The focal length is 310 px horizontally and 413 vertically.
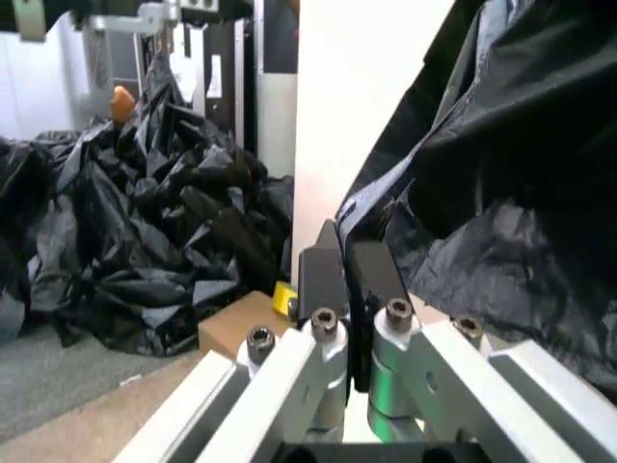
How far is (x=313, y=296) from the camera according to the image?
10.1cm

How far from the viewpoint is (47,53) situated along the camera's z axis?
1202 millimetres

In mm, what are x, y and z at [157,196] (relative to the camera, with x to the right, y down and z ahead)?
(-359, -66, 766)

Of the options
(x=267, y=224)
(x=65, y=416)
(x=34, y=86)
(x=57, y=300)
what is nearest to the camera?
(x=65, y=416)

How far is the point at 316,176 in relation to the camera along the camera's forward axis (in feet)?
2.52

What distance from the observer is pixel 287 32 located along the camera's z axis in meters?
1.35

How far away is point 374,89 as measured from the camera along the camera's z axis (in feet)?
2.02

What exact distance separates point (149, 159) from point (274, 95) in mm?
483

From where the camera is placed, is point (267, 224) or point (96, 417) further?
point (267, 224)

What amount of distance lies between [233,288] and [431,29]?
1.946 feet

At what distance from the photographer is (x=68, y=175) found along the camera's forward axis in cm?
78.4

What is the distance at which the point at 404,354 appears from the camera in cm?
8.4

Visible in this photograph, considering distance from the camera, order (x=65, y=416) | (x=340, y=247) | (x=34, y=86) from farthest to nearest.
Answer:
(x=34, y=86)
(x=65, y=416)
(x=340, y=247)

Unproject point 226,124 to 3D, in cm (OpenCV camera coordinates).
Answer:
(-28.5, -29.4, 114.5)

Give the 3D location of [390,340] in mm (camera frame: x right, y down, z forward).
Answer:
(24, 22, 85)

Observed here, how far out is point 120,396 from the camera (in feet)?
1.99

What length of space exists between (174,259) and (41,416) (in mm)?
329

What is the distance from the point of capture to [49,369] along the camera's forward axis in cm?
65.2

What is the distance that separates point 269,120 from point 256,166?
137mm

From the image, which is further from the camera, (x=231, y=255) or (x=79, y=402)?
(x=231, y=255)

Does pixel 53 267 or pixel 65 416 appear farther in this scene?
pixel 53 267

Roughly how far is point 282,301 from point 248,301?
0.10 m

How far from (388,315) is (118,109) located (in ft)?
7.61
